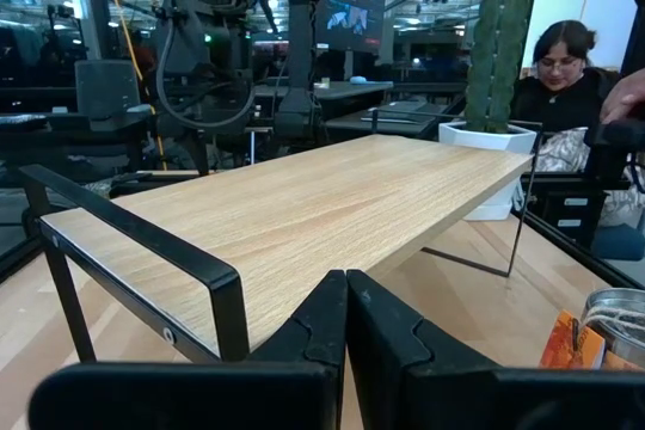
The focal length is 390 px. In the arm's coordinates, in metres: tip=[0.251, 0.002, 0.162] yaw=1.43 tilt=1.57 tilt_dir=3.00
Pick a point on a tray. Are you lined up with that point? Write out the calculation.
Tray: pixel (315, 215)
Spot straight below the gripper: below the picture
Offset right in the picture ≈ -0.005 m
Offset up in the picture ≈ 0.131 m
Picture right, in the arm's axes = (cos(yaw), sin(yaw)) = (cos(1.43), sin(1.43)) = (0.140, 0.990)
Picture up, in the arm's axes = (-sin(yaw), cos(yaw)) = (-0.990, 0.140)
Move = offset right * picture right + offset up * picture up = -0.005 * (0.140, 0.990) + 0.131 * (-0.990, 0.140) = (-0.130, 0.013) m
New position = tip + move = (0.251, 0.002) + (-0.130, 0.013) = (0.121, 0.015) m
Length of the move = sqrt((-0.130)^2 + 0.013^2) = 0.131 m
Lined up (within 0.02 m)? 0.131 >= 0.02, so no
